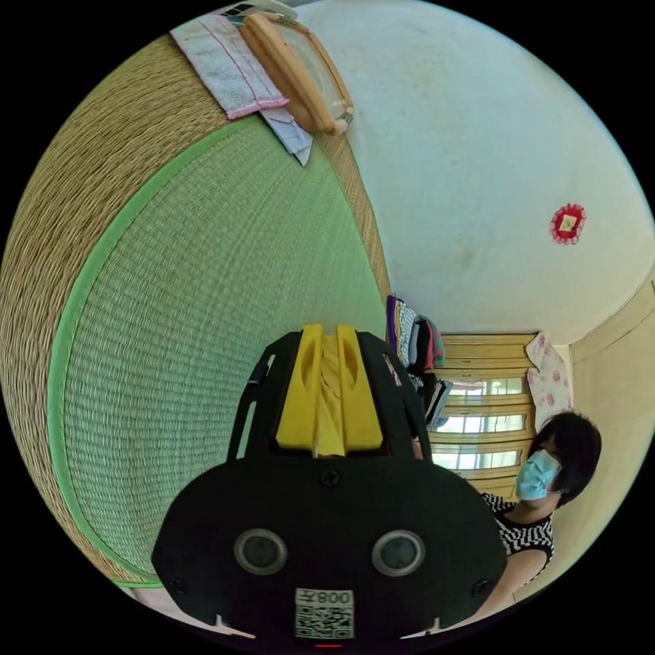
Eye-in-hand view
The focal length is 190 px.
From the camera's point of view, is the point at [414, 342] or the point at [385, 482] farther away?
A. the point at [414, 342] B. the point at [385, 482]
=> A.
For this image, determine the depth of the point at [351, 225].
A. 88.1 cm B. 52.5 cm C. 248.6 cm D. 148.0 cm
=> B.
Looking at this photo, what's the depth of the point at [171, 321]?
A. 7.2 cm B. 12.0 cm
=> B.
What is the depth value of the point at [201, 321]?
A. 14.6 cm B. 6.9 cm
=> A.
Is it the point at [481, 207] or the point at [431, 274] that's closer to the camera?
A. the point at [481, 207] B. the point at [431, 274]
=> A.
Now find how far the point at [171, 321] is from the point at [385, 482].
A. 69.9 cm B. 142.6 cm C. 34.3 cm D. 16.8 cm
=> D.
